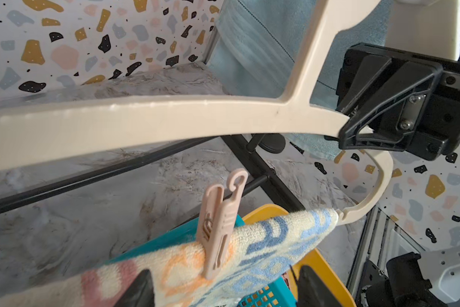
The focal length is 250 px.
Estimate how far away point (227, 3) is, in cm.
40.9
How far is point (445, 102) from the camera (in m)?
0.184
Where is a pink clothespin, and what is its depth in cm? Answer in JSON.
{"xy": [217, 217], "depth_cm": 14.5}
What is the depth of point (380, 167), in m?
0.247
